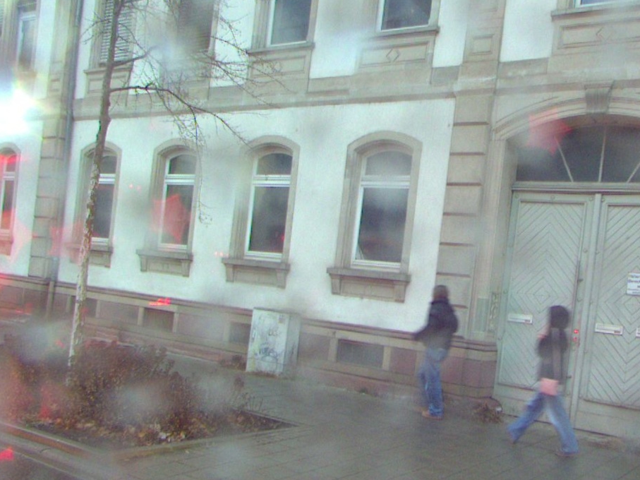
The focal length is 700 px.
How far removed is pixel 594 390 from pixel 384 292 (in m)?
3.46

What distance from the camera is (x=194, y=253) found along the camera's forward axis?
13437 millimetres

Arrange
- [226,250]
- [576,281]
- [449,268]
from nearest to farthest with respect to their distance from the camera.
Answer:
[576,281]
[449,268]
[226,250]

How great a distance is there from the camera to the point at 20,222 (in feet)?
55.3

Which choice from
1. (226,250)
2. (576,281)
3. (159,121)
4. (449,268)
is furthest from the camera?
(159,121)

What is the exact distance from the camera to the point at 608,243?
9111 millimetres

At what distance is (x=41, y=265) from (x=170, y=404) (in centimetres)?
974

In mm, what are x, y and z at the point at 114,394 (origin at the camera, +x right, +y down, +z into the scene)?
(-2154, 1591, 7548)

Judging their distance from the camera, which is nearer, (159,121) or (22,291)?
(159,121)

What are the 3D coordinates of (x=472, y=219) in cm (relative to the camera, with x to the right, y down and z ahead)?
(218, -28, 984)

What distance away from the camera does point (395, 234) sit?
10777mm

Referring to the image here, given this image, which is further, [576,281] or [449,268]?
[449,268]

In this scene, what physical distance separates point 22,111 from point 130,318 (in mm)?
5943

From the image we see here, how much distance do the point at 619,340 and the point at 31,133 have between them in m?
13.7

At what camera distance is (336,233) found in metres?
11.5

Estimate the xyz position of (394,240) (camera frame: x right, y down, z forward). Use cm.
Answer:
(117, 1, 1085)

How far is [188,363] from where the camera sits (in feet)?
39.9

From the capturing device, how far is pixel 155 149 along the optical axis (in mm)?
14542

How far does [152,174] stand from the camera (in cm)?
1443

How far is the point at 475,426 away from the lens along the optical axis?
28.1 ft

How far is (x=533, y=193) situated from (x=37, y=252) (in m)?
11.2

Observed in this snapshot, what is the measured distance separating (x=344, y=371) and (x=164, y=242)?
5303 mm

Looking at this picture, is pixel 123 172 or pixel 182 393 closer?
pixel 182 393
